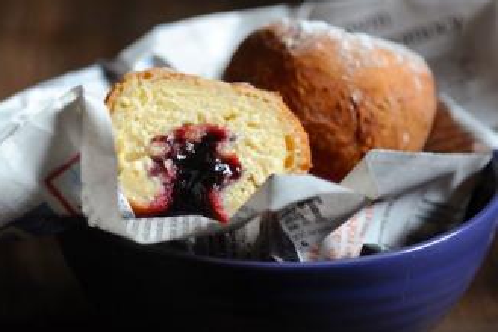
(1) Ignore everything else; how wide is the glossy jam in centimetres? Roughly is fine.
Solution: Best guess: 3cm.
(2) What's the distance to the whole brioche bun at (341, 90) from the camera position in centimetres? Roughly is fine.
Solution: Roughly 66cm.
(3) Longest side of the whole brioche bun at (341, 90) — how long in centimetres? Roughly is fine.
Solution: close to 8cm
